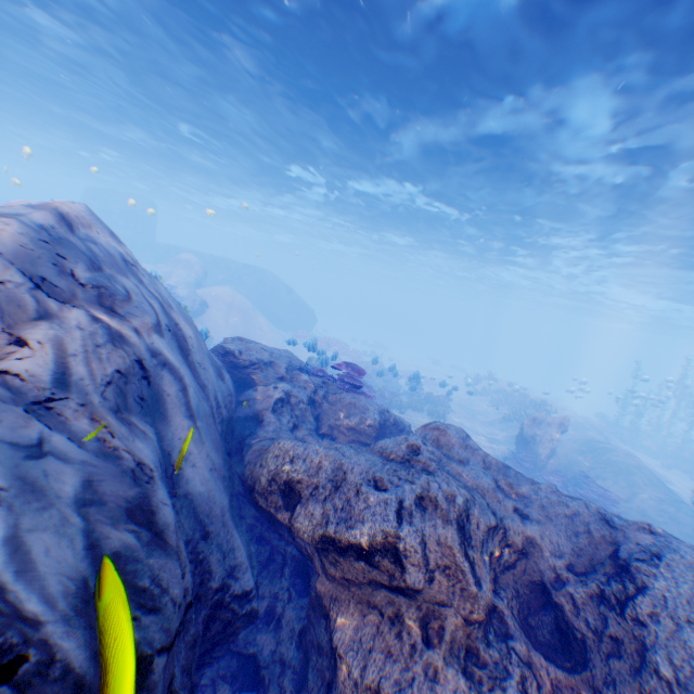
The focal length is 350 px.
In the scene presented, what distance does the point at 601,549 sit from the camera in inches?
165

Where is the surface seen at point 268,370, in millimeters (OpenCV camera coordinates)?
(-1873, 555, 8266)

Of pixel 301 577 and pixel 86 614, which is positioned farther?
pixel 301 577

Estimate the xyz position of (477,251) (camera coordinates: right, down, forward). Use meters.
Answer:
(11.71, -8.60, 31.09)

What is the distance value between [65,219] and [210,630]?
16.4ft

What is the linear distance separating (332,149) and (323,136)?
1244 millimetres

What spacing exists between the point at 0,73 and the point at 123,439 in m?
28.6

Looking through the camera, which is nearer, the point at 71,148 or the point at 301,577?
the point at 301,577

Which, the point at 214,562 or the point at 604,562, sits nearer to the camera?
the point at 214,562

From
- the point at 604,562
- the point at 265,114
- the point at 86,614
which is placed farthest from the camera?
the point at 265,114

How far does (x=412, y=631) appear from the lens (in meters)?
3.27

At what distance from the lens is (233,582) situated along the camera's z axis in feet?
12.5

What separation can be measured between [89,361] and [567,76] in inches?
505

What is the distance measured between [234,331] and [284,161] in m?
11.6

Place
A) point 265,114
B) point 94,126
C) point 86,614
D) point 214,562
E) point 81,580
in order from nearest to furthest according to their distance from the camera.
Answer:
point 86,614, point 81,580, point 214,562, point 265,114, point 94,126

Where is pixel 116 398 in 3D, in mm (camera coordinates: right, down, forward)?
(-2157, 482, 3248)

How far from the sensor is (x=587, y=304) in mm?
43469

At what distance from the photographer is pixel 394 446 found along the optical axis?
4.91 metres

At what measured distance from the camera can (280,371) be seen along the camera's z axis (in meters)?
8.58

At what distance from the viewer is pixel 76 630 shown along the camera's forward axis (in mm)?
1414

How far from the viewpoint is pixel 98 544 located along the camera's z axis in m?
1.86

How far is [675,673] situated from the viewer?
302 cm

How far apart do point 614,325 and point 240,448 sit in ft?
225
